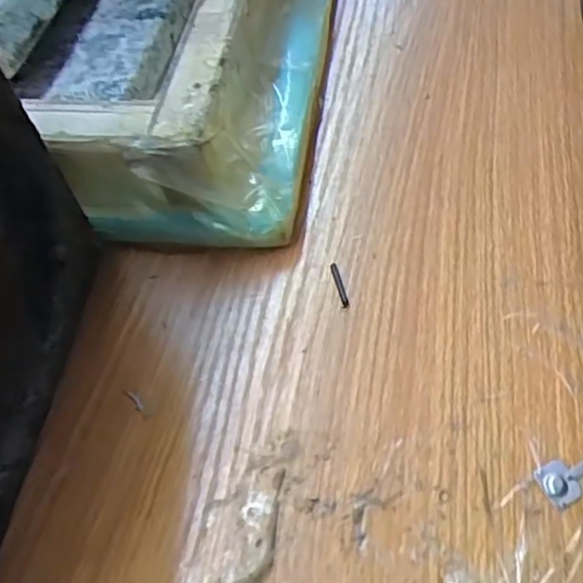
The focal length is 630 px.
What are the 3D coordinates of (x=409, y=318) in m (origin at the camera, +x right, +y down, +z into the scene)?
(0.035, 0.007, 0.186)

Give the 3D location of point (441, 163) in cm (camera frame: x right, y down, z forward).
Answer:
(5.3, -4.5, 21.3)

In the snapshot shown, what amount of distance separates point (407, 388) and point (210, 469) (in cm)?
5.6

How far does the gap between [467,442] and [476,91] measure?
0.440 feet

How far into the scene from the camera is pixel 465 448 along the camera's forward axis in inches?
6.50

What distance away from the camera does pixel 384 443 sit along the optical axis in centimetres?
16.9

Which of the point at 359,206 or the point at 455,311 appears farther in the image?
the point at 359,206

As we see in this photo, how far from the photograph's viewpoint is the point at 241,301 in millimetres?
197

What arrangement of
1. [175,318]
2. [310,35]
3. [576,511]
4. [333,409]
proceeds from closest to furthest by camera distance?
1. [576,511]
2. [333,409]
3. [175,318]
4. [310,35]

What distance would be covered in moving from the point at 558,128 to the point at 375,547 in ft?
0.496

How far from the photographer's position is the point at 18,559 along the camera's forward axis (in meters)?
0.171

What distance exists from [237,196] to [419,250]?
60 millimetres

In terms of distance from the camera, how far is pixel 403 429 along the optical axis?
17.0cm

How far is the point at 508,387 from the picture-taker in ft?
0.560

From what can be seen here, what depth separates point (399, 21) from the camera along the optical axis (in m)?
0.254

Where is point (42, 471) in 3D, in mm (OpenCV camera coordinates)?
(-65, 46, 181)

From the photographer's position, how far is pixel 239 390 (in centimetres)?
18.3

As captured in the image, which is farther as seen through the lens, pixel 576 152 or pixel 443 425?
pixel 576 152

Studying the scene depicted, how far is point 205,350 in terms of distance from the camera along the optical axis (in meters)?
0.190

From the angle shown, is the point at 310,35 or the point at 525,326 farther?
the point at 310,35

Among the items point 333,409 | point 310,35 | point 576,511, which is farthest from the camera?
point 310,35

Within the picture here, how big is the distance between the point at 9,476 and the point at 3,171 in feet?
0.265

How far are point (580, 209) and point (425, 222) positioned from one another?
0.168 feet
